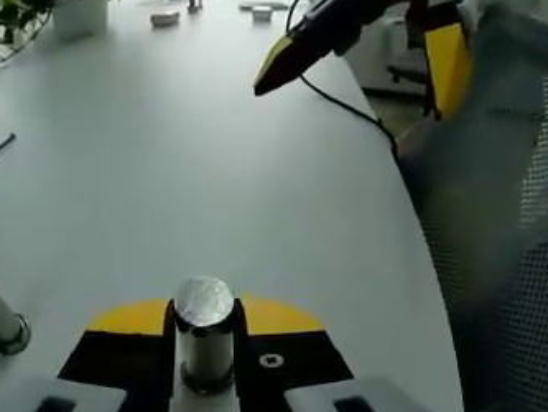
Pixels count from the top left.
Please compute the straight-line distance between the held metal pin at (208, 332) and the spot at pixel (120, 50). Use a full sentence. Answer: The held metal pin at (208, 332) and the spot at pixel (120, 50) sit about 587mm from each other.
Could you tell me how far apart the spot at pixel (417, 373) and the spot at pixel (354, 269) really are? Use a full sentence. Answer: The spot at pixel (354, 269) lies at a distance from the spot at pixel (417, 373) of about 76mm.
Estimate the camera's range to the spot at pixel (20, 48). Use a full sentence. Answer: The z-distance from the camera to the spot at pixel (20, 48) is 559mm.
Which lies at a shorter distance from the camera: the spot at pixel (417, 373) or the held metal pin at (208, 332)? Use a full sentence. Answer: The nearer to the camera, of the spot at pixel (417, 373) and the held metal pin at (208, 332), is the held metal pin at (208, 332).
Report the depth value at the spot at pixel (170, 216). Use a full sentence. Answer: The distance from the camera to the spot at pixel (170, 216) is 227mm.
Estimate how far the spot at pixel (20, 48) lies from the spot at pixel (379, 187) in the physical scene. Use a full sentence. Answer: The spot at pixel (379, 187) and the spot at pixel (20, 48) sit about 772mm from each other.
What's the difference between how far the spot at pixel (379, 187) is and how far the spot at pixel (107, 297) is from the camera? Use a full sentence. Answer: From the camera, the spot at pixel (379, 187) is more distant than the spot at pixel (107, 297) by 97mm.
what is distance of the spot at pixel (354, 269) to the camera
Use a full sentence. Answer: Seen from the camera, the spot at pixel (354, 269) lies at a depth of 206mm.
